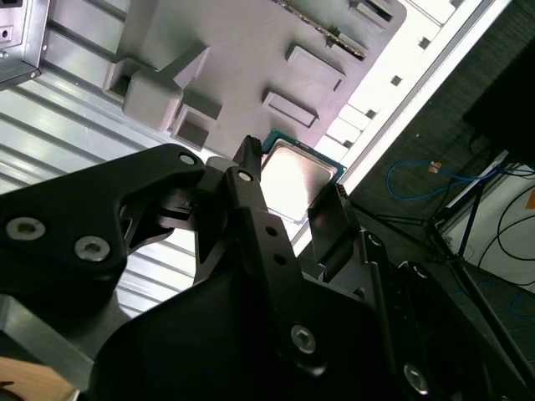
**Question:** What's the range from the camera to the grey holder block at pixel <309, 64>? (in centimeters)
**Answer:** 31 cm.

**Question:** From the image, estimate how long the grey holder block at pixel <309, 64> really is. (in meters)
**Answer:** 0.06 m.

